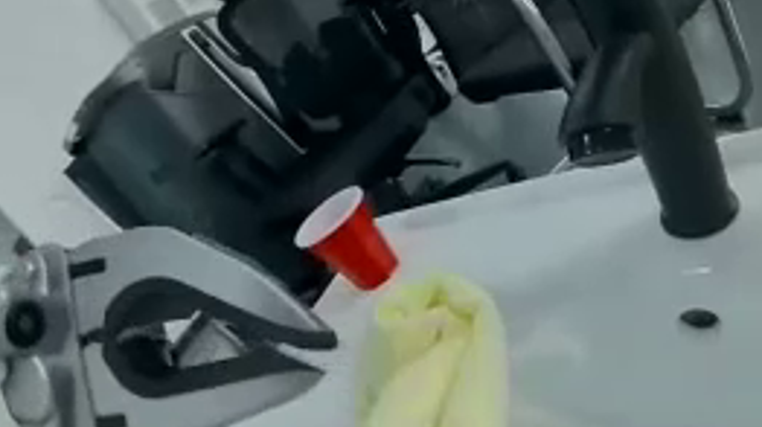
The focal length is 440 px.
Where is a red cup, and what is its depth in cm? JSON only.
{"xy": [341, 230], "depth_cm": 35.8}
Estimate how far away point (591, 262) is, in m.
0.272
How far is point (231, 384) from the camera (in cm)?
15.3
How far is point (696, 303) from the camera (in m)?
0.212
